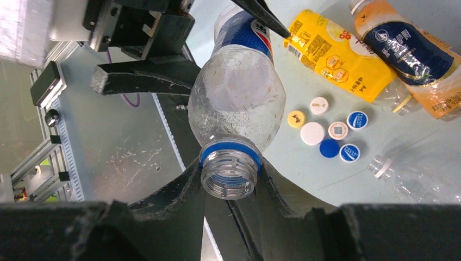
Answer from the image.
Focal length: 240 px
Operator: To push the white cap near <312, 130> out of the shot without it ever being centred, should the camera turn left or right?
Robot: left
Operator: In normalised coordinates running from -1 at the left edge to +1 at the right edge, is the white cap near <312, 130>'s horizontal coordinate negative or positive?
Robot: positive
